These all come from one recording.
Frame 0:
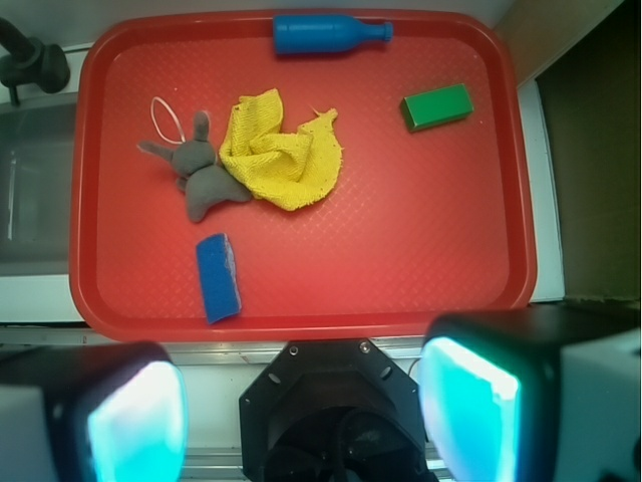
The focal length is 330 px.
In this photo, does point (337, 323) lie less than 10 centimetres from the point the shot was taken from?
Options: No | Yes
No
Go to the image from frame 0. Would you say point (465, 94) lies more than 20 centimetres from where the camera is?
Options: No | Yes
Yes
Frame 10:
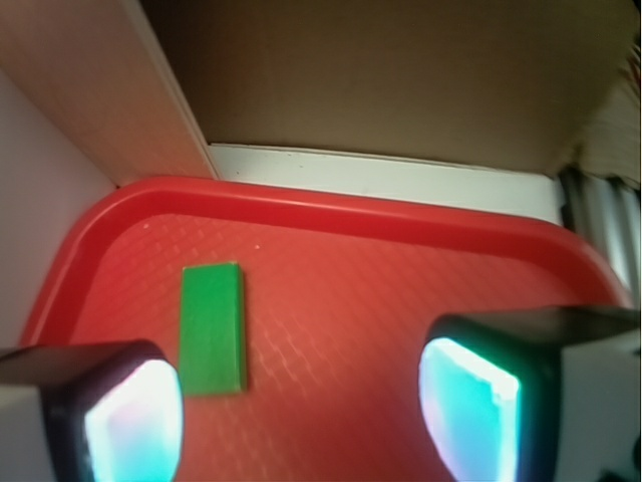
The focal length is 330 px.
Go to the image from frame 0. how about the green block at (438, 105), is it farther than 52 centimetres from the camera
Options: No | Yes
No
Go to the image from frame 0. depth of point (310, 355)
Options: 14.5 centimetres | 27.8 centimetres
27.8 centimetres
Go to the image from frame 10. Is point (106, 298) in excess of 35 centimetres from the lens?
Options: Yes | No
No
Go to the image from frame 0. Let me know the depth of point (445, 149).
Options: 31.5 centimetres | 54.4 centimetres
31.5 centimetres
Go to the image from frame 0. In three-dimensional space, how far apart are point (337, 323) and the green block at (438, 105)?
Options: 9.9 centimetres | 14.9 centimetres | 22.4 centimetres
22.4 centimetres
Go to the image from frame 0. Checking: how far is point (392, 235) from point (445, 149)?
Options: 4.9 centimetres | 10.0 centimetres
10.0 centimetres
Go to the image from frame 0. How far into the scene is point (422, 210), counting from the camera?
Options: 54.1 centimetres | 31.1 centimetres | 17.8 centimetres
31.1 centimetres
